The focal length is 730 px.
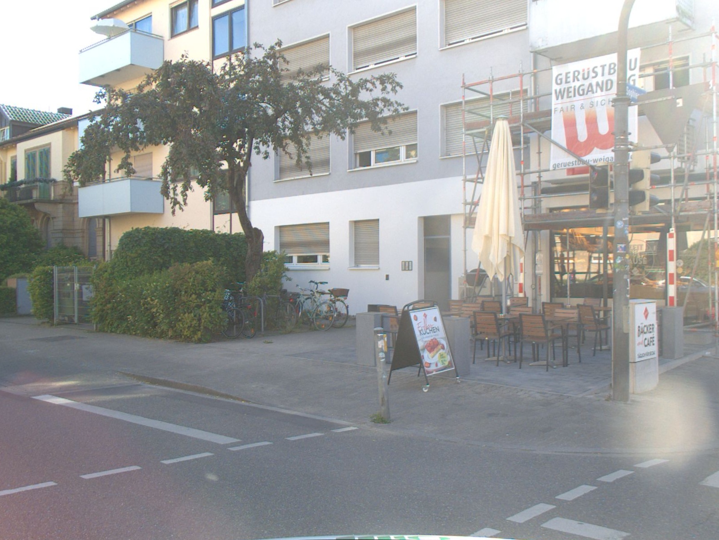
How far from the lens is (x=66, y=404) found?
30.6ft

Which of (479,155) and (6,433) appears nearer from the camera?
(6,433)

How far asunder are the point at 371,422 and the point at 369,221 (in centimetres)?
1392

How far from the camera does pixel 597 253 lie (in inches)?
735

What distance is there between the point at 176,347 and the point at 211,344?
0.78 metres

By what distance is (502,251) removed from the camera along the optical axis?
1324 cm

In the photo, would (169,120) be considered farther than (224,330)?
No

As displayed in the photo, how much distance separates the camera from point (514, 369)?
1135 cm

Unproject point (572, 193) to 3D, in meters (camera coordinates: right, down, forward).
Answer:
(5.04, -1.73, 17.21)

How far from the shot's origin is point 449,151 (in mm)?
19877

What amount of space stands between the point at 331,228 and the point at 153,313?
7599 millimetres

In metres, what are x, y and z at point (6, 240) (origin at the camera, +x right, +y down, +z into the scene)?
(-14.00, -1.10, 28.74)

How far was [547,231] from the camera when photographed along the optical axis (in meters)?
17.7

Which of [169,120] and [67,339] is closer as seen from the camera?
[169,120]

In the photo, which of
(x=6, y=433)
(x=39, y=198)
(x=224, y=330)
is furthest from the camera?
(x=39, y=198)

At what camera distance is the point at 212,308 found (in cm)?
1555

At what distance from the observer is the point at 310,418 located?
27.8ft

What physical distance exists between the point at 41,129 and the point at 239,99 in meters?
30.1

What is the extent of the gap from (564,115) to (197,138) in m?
7.33

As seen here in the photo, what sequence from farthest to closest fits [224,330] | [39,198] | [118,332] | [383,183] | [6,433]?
[39,198]
[383,183]
[118,332]
[224,330]
[6,433]

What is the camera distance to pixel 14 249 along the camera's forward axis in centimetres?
2945

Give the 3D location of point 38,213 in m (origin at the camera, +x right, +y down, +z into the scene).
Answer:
(-15.66, -2.60, 35.29)

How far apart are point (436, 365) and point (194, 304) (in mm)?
7038
